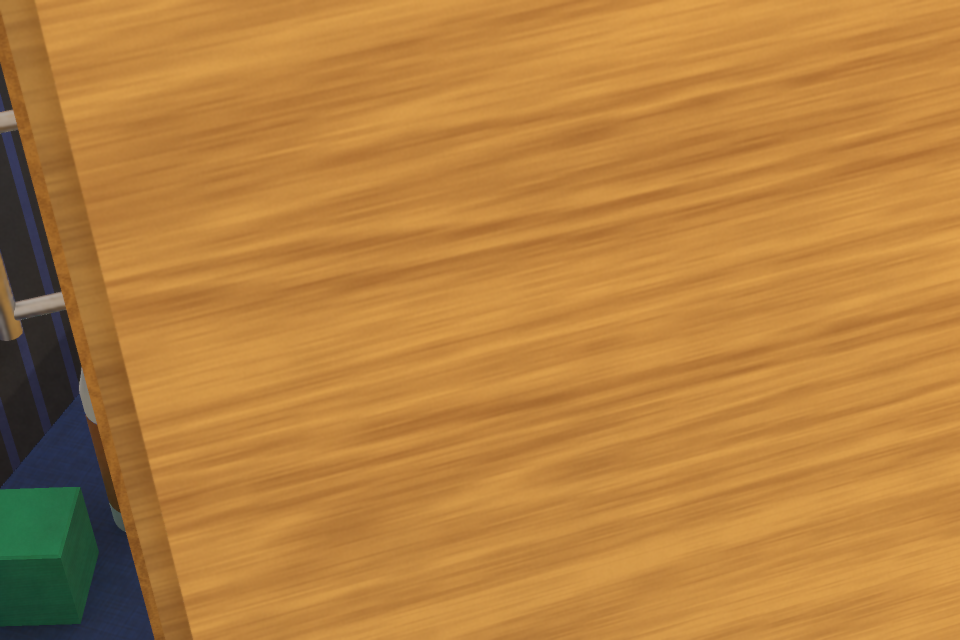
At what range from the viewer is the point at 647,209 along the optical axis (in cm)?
37.4

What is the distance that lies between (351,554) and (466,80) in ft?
0.388

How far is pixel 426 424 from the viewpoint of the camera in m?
0.391

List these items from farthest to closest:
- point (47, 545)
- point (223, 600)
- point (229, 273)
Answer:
point (47, 545) → point (223, 600) → point (229, 273)

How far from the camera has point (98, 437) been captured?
97.2 cm

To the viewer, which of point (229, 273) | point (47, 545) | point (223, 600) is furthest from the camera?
point (47, 545)

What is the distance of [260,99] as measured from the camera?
1.090ft

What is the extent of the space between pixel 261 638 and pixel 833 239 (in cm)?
15.4

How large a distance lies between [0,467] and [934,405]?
2.889 feet

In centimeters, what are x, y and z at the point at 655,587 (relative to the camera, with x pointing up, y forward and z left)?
(-6.5, 44.4, -4.2)

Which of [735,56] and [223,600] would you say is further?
[223,600]

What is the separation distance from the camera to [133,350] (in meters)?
0.356

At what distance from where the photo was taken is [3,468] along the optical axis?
47.59 inches

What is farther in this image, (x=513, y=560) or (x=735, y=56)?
(x=513, y=560)

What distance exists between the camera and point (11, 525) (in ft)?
3.119

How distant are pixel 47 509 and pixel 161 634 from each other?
0.771 feet

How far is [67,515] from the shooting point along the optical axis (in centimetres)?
95.4

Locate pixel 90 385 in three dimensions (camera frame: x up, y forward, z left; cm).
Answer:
(-2.4, 66.2, 14.0)

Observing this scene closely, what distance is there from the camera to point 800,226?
1.278ft

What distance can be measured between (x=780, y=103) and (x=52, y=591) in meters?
0.668

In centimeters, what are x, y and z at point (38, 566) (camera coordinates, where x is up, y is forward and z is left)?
(-12.5, 93.6, 22.4)

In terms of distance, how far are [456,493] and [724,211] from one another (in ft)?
0.282
